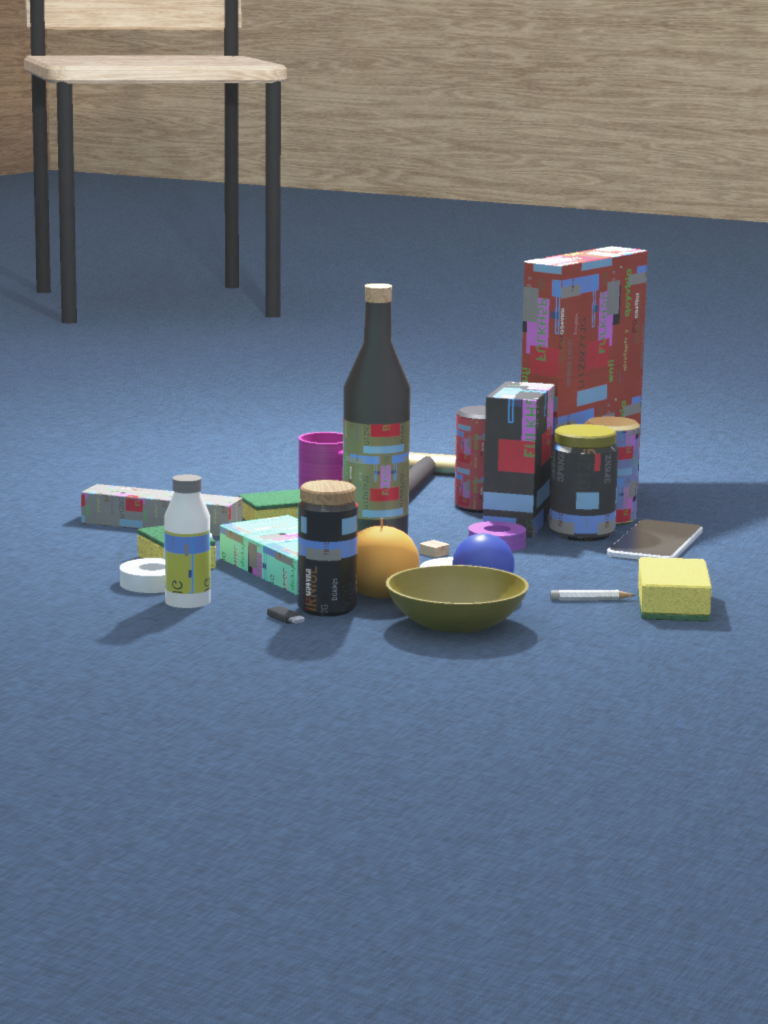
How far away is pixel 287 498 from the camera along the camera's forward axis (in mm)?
2695

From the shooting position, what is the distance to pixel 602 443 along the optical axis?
259.8cm

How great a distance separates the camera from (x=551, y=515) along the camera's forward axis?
2641 mm

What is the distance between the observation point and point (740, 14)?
5.722 m

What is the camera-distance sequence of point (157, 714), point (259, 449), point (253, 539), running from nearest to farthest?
point (157, 714) < point (253, 539) < point (259, 449)

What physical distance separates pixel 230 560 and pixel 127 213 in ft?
11.241

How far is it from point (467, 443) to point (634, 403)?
9.76 inches

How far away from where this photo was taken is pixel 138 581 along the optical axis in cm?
238.9

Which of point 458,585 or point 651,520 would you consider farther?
point 651,520

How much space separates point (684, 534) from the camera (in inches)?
103.53

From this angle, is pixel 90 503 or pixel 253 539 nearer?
pixel 253 539

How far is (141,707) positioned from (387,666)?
257mm

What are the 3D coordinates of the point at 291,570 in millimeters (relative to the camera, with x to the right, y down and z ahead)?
(-98, 62, 2392)

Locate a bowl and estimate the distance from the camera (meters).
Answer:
(457, 589), 2.347 meters

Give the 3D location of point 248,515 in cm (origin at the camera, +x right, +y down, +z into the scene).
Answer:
(-16.2, 0.4, 268.4)

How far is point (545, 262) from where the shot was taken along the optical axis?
2.687m

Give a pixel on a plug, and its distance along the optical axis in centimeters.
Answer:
(285, 615), 228.7 centimeters

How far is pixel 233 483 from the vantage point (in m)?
2.885

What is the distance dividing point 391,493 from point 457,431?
0.230 m
